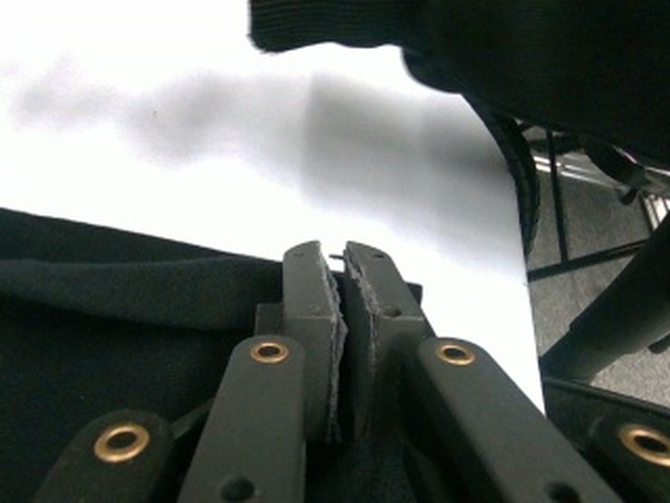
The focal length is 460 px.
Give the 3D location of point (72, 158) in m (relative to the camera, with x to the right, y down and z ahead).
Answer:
(-0.106, -0.038, 0.174)

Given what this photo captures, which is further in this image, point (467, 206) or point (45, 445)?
point (467, 206)

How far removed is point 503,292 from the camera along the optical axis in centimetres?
18.5

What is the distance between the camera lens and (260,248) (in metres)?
0.172

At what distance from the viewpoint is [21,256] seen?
14.5cm

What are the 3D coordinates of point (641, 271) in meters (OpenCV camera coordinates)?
(0.201, 0.013, 0.316)

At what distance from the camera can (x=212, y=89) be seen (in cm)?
21.0

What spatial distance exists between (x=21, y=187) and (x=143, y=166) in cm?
4.5

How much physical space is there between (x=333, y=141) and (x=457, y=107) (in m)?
0.074

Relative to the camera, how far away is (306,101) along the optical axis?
0.218 metres

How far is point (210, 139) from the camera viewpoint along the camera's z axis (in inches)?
7.62

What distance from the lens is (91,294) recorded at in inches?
5.43

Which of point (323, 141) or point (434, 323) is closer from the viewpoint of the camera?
point (434, 323)

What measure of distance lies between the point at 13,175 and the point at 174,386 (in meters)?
0.112

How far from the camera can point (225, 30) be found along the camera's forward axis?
0.763 feet

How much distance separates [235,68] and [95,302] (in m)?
0.137

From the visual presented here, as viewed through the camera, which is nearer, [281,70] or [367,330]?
[367,330]

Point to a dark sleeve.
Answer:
(501, 51)
